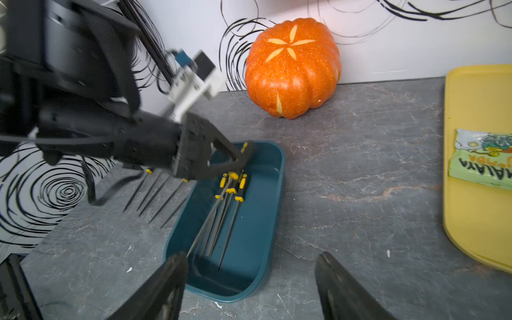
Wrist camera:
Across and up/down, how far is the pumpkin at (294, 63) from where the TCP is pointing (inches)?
3 right, then 3 up
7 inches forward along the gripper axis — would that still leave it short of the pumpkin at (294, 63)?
yes
